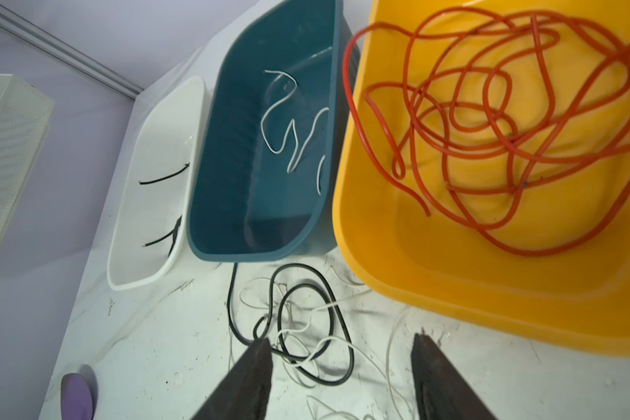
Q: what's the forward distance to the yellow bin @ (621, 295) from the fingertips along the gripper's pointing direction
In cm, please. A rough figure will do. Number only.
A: 3
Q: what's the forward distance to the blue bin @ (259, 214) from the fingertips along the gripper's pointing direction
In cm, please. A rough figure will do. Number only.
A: 19
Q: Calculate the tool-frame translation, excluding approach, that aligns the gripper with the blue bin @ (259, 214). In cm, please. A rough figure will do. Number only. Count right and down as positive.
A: [-8, 6]
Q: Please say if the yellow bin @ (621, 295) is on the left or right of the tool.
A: right
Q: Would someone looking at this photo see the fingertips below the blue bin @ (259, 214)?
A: yes
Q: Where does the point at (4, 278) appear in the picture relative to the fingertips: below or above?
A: above
